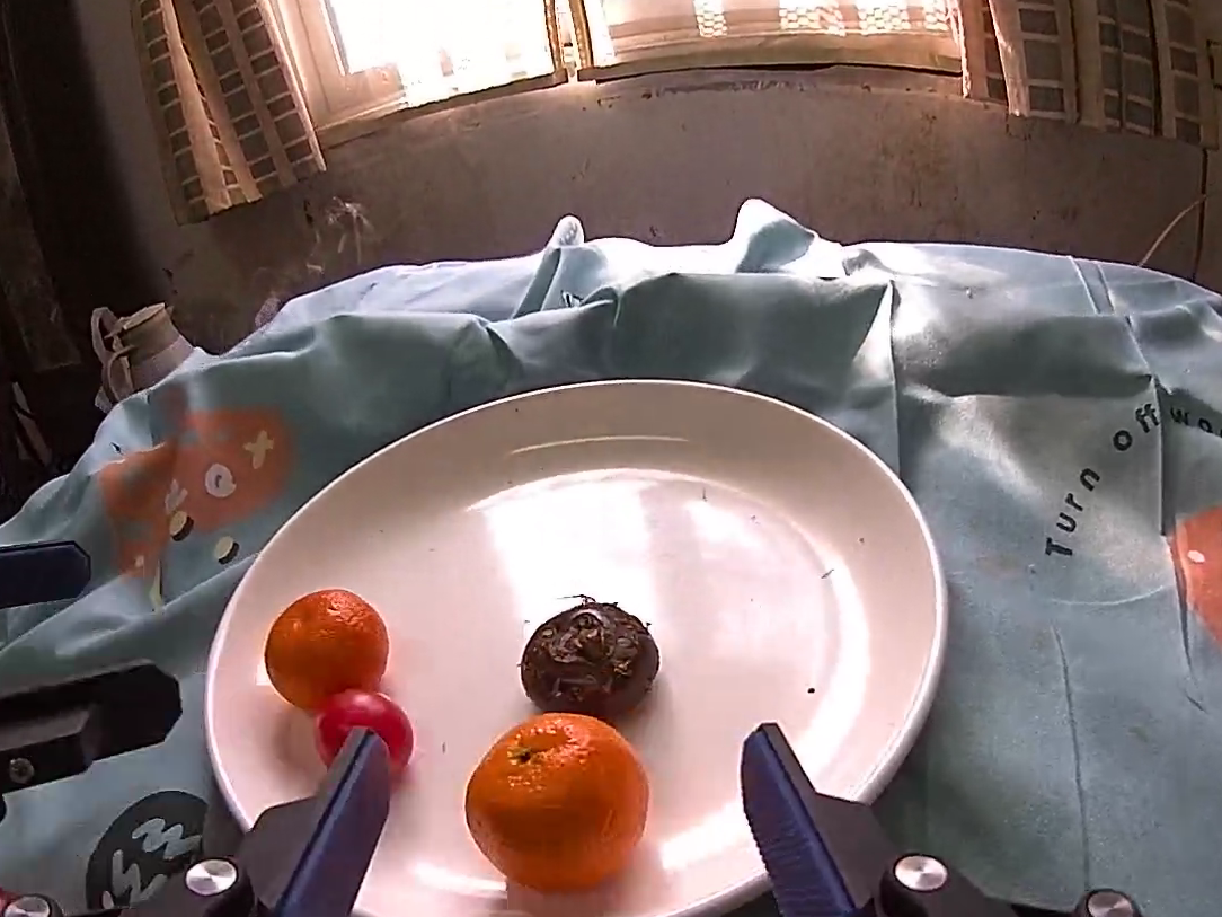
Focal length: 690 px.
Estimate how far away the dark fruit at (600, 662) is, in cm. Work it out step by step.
True size ~ 4.2 cm
Opposite edges: (527, 645), (655, 675)
Size in the image = sqrt((655 - 527)**2 + (675 - 645)**2) = 131 px
Depth = focal length * true size / size in the image = 690 * 4.2 / 131 = 22.1 cm
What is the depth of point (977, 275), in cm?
38.8
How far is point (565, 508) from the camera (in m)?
0.297
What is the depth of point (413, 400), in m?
0.362
